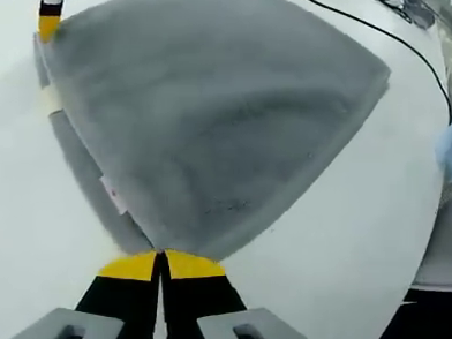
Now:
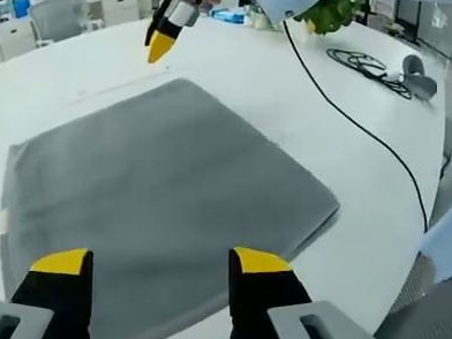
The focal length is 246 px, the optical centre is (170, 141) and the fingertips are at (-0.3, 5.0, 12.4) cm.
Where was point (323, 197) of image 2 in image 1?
[375, 61]
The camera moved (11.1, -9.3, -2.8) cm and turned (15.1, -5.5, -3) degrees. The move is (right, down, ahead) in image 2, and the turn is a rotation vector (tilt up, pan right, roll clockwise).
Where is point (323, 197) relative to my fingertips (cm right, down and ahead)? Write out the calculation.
In image 1: (375, 61)
Lens distortion: too large to triangulate
Depth by eye ~ 24.2 cm
Right of the camera ~ 17.9 cm
Down from the camera ~ 6.5 cm
Offset = (right, down, depth) - fingertips = (17.9, 6.5, 24.2) - (-0.3, 5.0, 12.4) = (18.2, 1.5, 11.8) cm
Between the fingers? no
